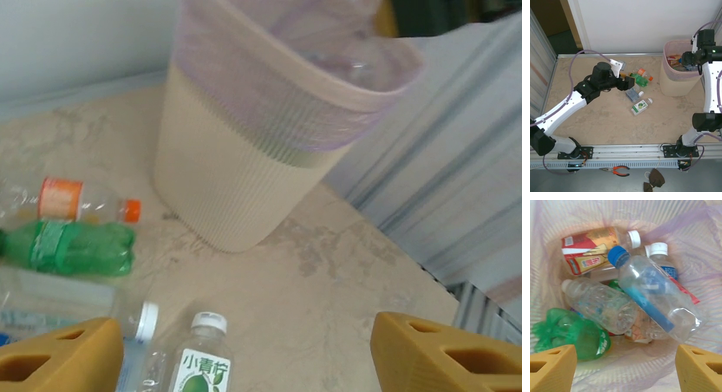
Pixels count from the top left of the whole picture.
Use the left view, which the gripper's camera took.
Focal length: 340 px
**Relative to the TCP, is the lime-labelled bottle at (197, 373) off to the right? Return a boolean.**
false

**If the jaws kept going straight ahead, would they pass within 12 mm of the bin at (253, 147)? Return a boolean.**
false

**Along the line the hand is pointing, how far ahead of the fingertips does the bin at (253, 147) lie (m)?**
0.266

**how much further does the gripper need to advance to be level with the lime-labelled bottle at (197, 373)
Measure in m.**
0.162

